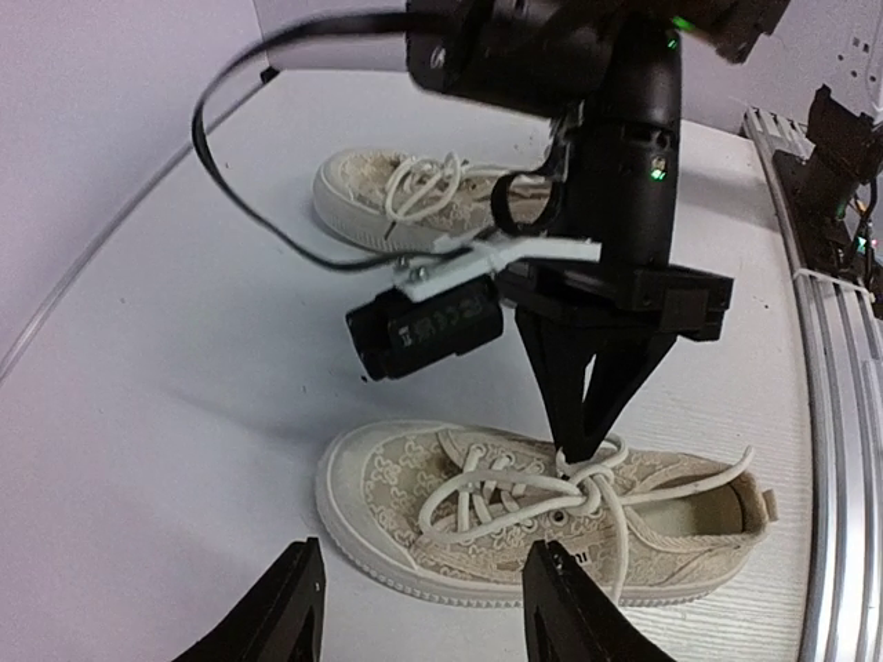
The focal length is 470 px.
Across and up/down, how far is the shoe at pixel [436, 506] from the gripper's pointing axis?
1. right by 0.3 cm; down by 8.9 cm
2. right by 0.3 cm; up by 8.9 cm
1
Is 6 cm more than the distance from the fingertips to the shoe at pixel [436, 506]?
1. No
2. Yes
1
